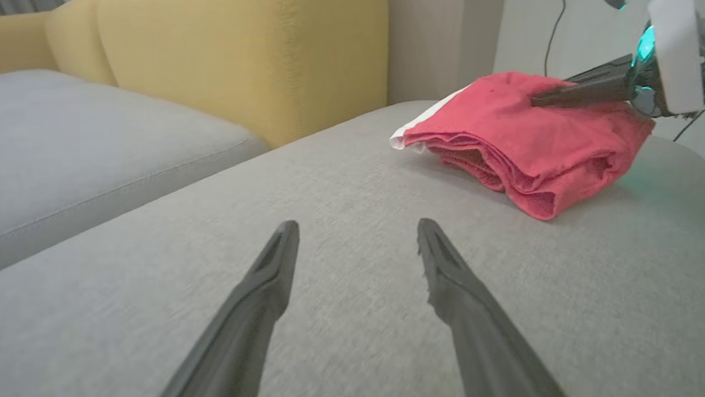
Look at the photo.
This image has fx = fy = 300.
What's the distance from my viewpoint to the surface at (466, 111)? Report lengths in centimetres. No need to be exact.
It's roughly 28 cm from the lens.
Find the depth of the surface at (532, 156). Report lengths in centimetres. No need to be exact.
23 cm, roughly.
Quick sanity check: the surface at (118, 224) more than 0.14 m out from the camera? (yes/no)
Yes.
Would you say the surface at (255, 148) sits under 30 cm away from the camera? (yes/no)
No.
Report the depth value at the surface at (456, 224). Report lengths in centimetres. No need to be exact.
Roughly 23 cm.
